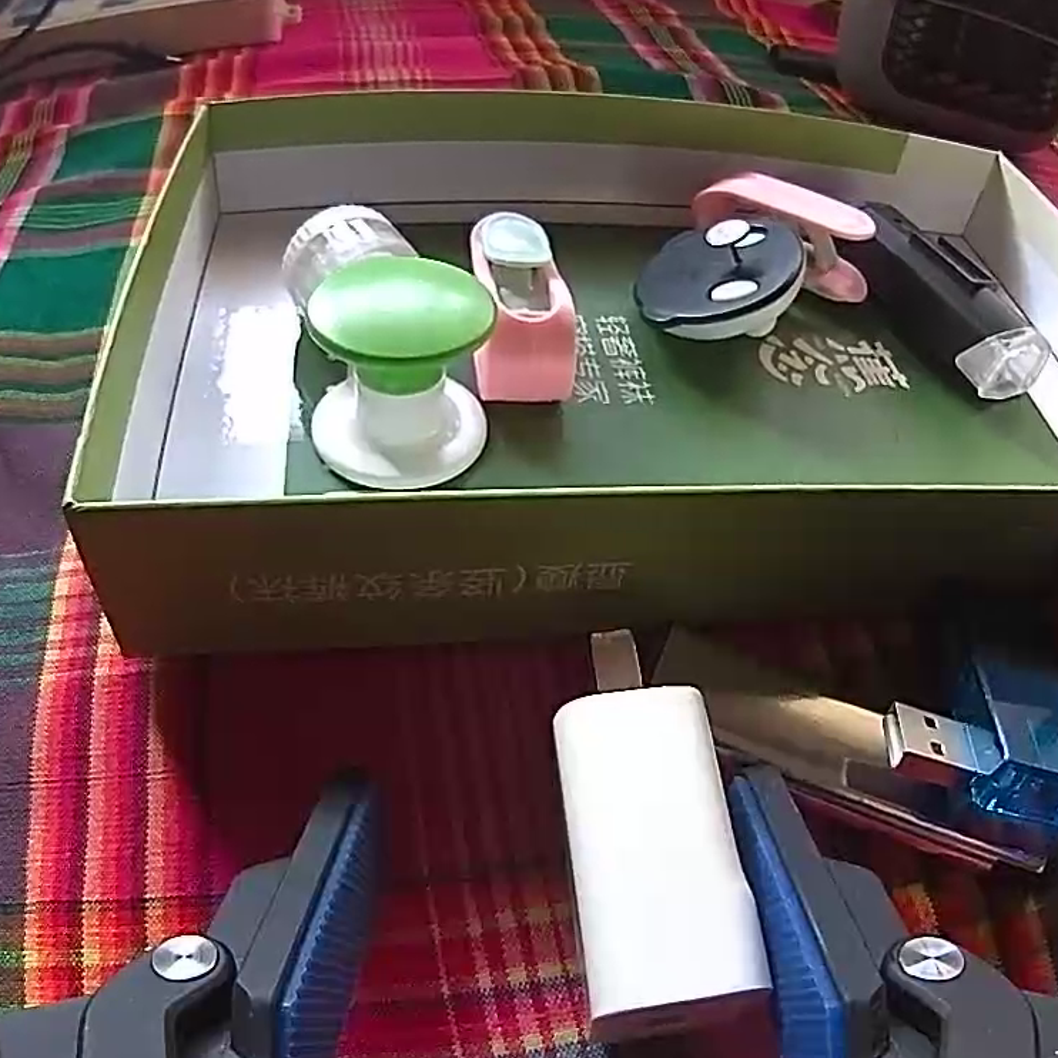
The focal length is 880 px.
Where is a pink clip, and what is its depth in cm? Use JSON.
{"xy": [800, 207], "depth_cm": 20.5}
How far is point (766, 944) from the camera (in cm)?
9.1
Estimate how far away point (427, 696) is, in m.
0.139
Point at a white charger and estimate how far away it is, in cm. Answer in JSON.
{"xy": [653, 851], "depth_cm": 9.8}
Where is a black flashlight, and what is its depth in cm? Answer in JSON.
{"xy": [946, 295], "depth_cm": 20.0}
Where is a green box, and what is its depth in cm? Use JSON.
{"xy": [411, 581], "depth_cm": 12.7}
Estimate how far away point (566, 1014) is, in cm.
11.1
